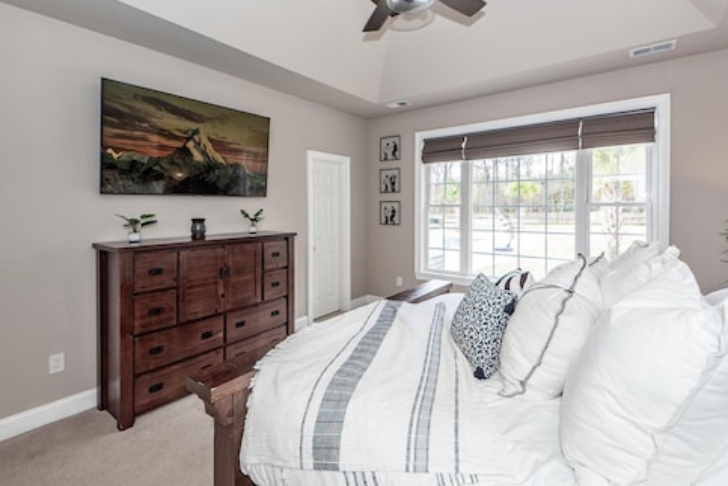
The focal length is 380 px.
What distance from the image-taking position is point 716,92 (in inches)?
115

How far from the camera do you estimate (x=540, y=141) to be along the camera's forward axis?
3.72m

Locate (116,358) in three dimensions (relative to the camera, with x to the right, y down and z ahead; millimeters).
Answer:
(-1625, 744, 2542)

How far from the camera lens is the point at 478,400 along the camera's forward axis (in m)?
1.29

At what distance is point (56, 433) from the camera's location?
97.3 inches

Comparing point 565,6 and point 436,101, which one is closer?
point 565,6

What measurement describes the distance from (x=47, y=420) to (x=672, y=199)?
16.4 ft

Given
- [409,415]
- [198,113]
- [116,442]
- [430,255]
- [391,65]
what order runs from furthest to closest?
[430,255] > [391,65] > [198,113] > [116,442] > [409,415]

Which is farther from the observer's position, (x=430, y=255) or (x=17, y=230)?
(x=430, y=255)

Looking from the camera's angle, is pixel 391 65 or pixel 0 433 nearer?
pixel 0 433

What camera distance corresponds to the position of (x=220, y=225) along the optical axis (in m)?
3.54

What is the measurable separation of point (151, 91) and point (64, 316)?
1.73 meters

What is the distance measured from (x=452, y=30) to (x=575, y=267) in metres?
2.71

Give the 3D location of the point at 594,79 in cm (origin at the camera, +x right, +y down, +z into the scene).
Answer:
(215, -153, 339)

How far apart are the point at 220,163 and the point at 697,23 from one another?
3.82m

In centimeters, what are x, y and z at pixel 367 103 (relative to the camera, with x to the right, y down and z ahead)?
(4, -163, 424)

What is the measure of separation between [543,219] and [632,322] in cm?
327

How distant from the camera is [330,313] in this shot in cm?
490

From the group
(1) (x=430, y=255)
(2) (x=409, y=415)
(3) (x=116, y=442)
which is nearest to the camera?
(2) (x=409, y=415)

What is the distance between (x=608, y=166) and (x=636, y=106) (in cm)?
58

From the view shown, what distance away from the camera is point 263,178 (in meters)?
3.79

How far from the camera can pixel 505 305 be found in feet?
5.26

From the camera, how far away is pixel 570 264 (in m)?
1.57
